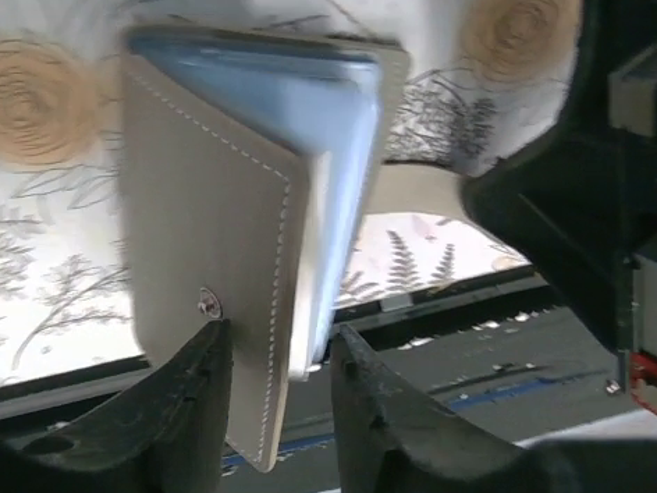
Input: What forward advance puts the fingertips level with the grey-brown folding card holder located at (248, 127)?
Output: 0.9 in
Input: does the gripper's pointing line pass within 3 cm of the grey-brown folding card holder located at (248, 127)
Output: no
